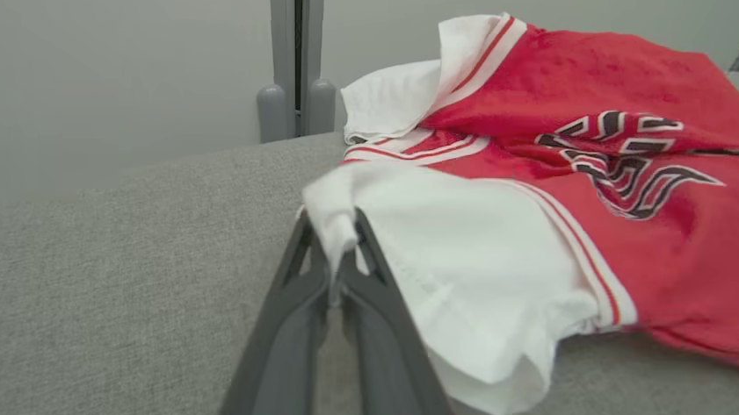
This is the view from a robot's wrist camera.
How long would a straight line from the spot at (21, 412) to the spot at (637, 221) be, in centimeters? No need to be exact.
Somewhere around 25cm.

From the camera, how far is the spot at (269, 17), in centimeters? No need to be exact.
About 50cm.

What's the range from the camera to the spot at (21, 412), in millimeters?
Close to 143mm.

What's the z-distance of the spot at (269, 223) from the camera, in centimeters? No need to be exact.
Its depth is about 22cm.

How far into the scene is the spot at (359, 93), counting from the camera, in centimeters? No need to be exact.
It's about 32cm away.

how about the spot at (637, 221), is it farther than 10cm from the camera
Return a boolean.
True

